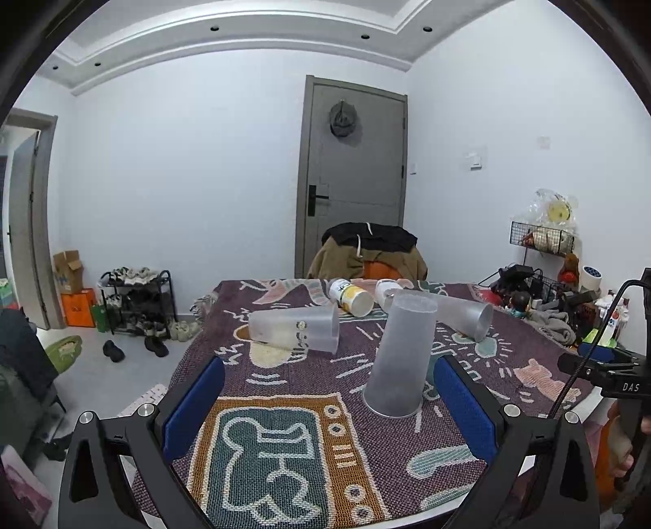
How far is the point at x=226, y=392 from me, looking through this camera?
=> 0.3 m
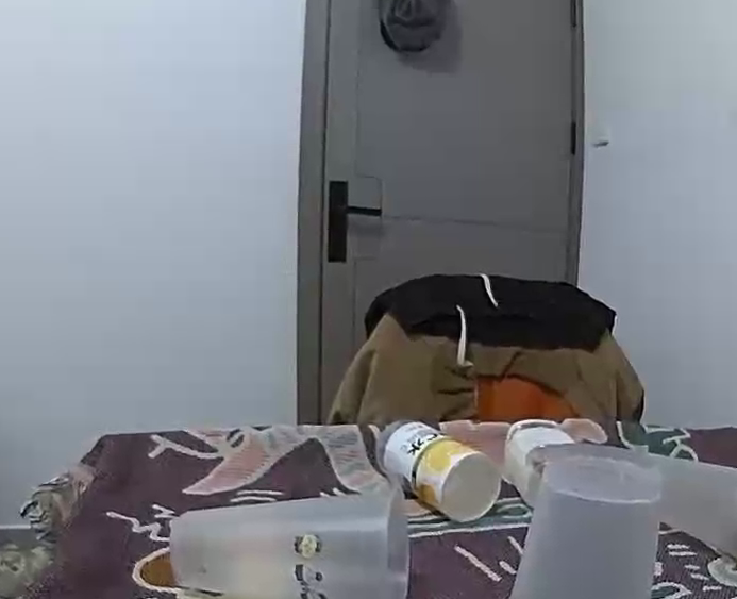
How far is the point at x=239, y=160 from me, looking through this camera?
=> 1.8 m
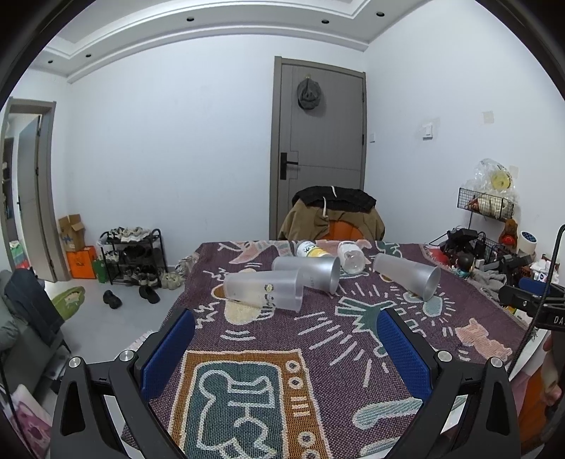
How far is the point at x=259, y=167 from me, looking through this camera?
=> 1.7 m
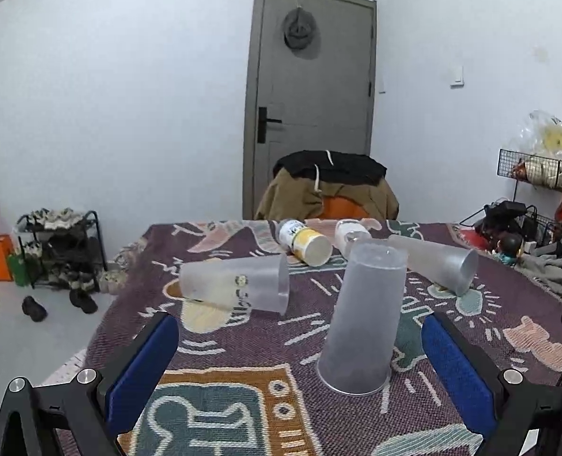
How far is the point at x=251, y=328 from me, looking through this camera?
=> 0.4 m
